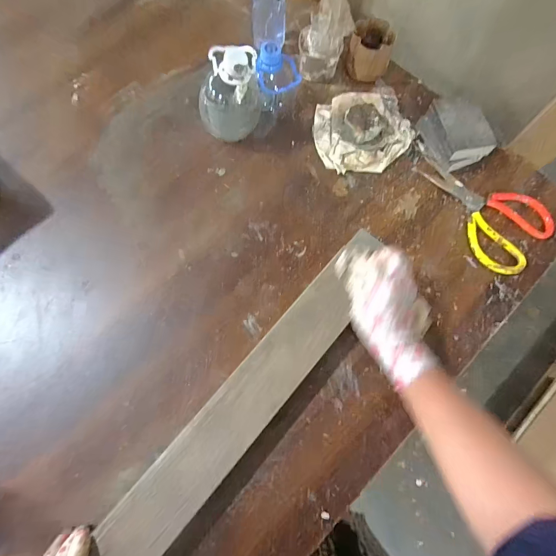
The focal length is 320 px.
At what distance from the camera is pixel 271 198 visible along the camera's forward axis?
0.504 metres

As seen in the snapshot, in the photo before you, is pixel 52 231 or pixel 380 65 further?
pixel 380 65

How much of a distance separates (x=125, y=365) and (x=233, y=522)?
23.5cm

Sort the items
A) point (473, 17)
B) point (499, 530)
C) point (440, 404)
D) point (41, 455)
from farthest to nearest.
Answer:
point (473, 17) > point (41, 455) > point (440, 404) > point (499, 530)

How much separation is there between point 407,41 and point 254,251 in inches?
21.32

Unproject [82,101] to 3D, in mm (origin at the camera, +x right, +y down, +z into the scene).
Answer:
(-325, -294, 538)

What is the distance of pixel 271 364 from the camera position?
1.342ft

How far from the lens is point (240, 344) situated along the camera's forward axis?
1.459 feet

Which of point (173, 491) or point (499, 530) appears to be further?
point (173, 491)

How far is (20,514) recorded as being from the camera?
0.384 metres

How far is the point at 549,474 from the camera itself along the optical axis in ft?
3.689

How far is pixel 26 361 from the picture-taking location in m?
0.432

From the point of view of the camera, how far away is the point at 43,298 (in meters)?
0.455

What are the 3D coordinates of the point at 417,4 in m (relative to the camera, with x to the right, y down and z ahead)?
(0.252, -0.495, 0.585)

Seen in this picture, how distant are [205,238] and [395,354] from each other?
0.307 metres

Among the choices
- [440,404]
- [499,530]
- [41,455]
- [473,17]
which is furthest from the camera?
[473,17]

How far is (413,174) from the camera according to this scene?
0.517 meters

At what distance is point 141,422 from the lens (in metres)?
0.412

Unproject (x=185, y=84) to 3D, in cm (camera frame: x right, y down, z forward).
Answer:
(-15.8, -33.0, 55.1)

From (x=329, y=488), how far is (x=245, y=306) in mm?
252

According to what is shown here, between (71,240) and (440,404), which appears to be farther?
(71,240)

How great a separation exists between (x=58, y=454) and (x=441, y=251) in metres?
0.586

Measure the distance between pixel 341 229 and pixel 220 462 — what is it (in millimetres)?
353
